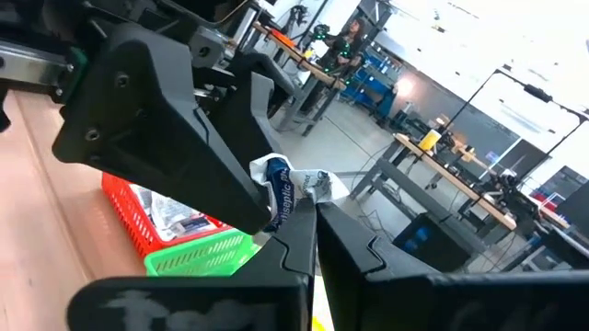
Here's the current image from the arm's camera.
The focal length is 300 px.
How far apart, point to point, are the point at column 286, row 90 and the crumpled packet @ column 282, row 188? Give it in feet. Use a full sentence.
The direct distance between the point at column 286, row 90 and the crumpled packet @ column 282, row 188 works out to 0.4 feet.
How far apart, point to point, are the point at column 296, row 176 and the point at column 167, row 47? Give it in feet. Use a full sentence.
The direct distance between the point at column 296, row 176 and the point at column 167, row 47 works out to 0.2 feet.
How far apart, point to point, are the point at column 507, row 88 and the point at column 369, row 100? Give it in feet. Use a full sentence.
The direct distance between the point at column 507, row 88 and the point at column 369, row 100 works out to 7.1 feet.
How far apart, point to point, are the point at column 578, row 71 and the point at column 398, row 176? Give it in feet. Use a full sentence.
The direct distance between the point at column 578, row 71 and the point at column 398, row 176 works out to 8.7 feet.
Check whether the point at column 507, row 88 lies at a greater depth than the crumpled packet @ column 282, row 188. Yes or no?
Yes.
